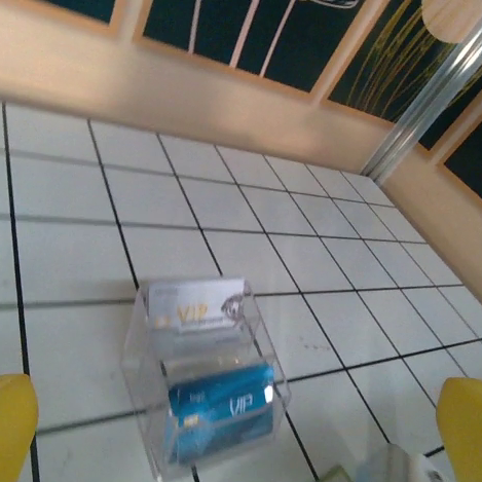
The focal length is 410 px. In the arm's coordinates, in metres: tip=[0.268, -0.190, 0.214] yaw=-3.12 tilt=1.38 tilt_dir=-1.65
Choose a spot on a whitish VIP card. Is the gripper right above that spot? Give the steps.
Whitish VIP card: at (196, 306)
Going straight down, the gripper lands: below the image
Offset right in the image ≈ 0.042 m
Offset up in the image ≈ 0.165 m
Image right, in the arm's axes = (cos(yaw), sin(yaw)) = (cos(-3.12), sin(-3.12)) = (-1.000, -0.022)
Image up, in the arm's axes = (-sin(yaw), cos(yaw)) = (0.022, -1.000)
Move = offset right × image right + offset up × image up = 0.042 × (-1.000, -0.022) + 0.165 × (0.022, -1.000) = (-0.038, -0.166) m
New position = tip + move = (0.268, -0.190) + (-0.038, -0.166) = (0.230, -0.356) m
Length of the move = √((-0.038)² + (-0.166)²) = 0.170 m
Lined up (within 0.02 m)? 0.170 ≥ 0.02, so no
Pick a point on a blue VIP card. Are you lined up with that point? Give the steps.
Blue VIP card: at (222, 406)
Going straight down, the gripper lands: below the image
Offset right in the image ≈ 0.076 m
Offset up in the image ≈ 0.102 m
Image right, in the arm's axes = (cos(yaw), sin(yaw)) = (cos(-3.12), sin(-3.12)) = (-1.000, -0.022)
Image up, in the arm's axes = (-sin(yaw), cos(yaw)) = (0.022, -1.000)
Move = offset right × image right + offset up × image up = 0.076 × (-1.000, -0.022) + 0.102 × (0.022, -1.000) = (-0.074, -0.104) m
New position = tip + move = (0.268, -0.190) + (-0.074, -0.104) = (0.194, -0.294) m
Length of the move = √((-0.074)² + (-0.104)²) = 0.128 m
Lined up (within 0.02 m)? 0.128 ≥ 0.02, so no
